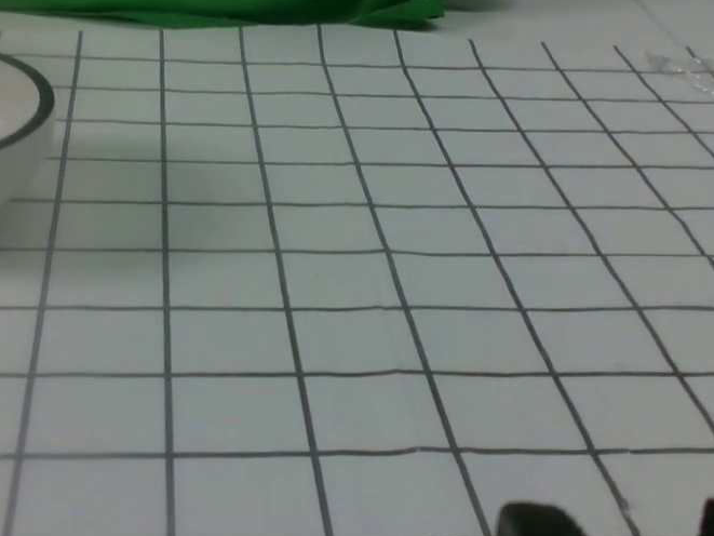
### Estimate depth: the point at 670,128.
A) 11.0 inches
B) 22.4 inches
B)

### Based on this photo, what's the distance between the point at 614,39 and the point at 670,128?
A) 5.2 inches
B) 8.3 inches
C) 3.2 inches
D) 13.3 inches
A)

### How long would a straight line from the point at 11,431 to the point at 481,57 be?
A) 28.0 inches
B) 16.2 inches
B)

